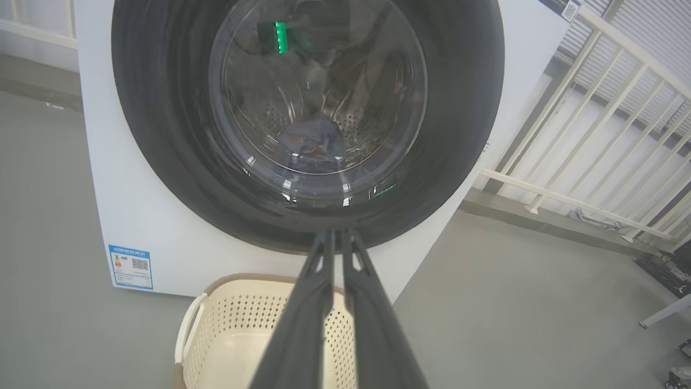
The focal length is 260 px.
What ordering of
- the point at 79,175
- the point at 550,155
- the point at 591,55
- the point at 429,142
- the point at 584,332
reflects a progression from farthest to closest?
1. the point at 550,155
2. the point at 591,55
3. the point at 584,332
4. the point at 79,175
5. the point at 429,142

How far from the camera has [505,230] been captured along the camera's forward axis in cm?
148.1

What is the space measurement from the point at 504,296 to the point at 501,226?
2.243 feet

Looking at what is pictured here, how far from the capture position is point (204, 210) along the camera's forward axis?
0.384m

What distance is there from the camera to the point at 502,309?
0.876 metres

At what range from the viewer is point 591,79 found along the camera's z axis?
1.375 m

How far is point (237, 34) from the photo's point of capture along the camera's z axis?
31.6 cm

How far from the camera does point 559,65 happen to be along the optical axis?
1.342 meters

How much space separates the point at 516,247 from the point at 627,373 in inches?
24.81

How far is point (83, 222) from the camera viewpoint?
0.601 meters

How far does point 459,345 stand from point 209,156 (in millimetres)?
732

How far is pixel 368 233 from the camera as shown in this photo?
45.2cm

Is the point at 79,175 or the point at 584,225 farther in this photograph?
the point at 584,225

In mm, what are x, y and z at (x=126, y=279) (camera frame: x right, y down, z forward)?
(-419, 134, 479)

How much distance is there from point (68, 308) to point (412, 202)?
2.106 feet

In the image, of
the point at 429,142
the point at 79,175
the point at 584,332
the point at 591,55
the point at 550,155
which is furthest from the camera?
the point at 550,155

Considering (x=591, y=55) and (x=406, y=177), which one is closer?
(x=406, y=177)

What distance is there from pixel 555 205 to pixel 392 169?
1.932 m

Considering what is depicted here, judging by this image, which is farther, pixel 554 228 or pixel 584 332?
pixel 554 228

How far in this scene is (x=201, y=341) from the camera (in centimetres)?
42.5

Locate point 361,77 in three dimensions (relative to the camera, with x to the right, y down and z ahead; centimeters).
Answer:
(2.0, -18.8, 37.4)

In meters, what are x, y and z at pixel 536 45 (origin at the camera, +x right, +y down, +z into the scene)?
(0.261, -0.227, 0.350)

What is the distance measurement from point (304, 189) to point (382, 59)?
229mm
